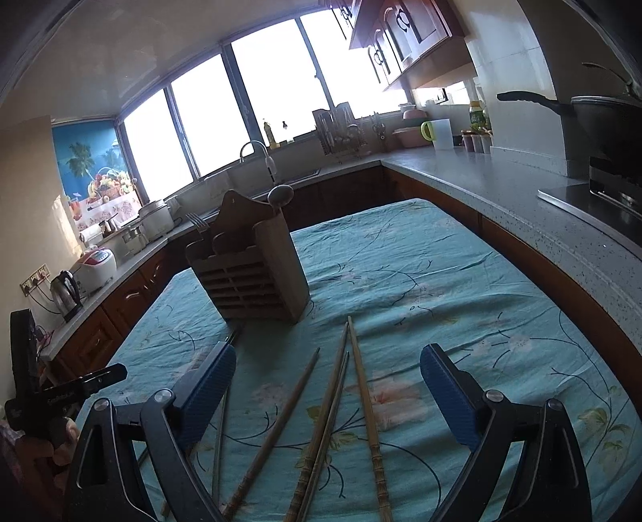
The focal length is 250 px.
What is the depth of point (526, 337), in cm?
17.4
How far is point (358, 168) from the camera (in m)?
1.18
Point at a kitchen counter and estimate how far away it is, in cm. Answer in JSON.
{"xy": [522, 193], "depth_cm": 32.1}
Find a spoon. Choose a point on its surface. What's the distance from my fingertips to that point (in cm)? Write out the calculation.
Where the fingertips would meet: pixel (328, 343), depth ~ 12.9 cm
Spoon: pixel (280, 196), depth ~ 30.2 cm
Ahead = object depth - fingertip depth = 30.2 - 12.9 = 17.3 cm
Right of the fingertips ~ -6.0 cm
Down from the fingertips ~ -13.8 cm
Distance = sqrt(ahead**2 + right**2 + down**2) = sqrt(17.3**2 + (-6.0)**2 + (-13.8)**2) = 22.9 cm
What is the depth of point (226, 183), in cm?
172.5
